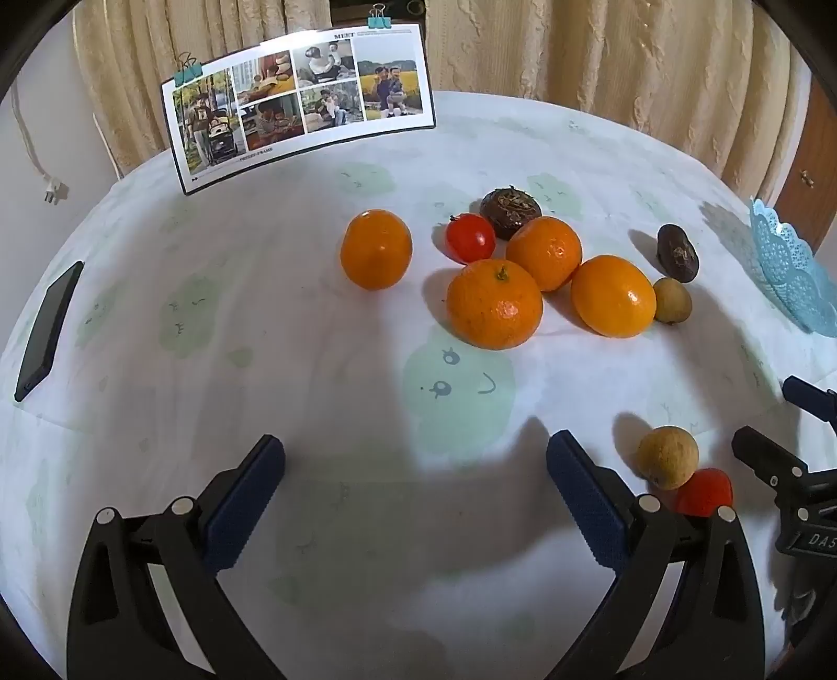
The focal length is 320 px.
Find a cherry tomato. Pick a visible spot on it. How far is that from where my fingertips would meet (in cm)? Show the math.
Where the fingertips would meet: at (414, 429), depth ≈ 13.1 cm
Cherry tomato: at (470, 238), depth ≈ 15.6 cm
Forward = object depth − fingertip depth = 15.6 − 13.1 = 2.5 cm
Right of the fingertips ≈ 2.8 cm
Down from the fingertips ≈ -8.9 cm
Total distance = √(forward² + right² + down²) = √(2.5² + 2.8² + (-8.9)²) = 9.7 cm
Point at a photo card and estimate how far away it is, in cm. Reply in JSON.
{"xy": [304, 105], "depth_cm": 25.2}
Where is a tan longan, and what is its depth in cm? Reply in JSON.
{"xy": [673, 299], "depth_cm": 13.2}
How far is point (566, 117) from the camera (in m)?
0.355
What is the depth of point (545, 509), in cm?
9.8
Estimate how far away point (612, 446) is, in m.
0.110
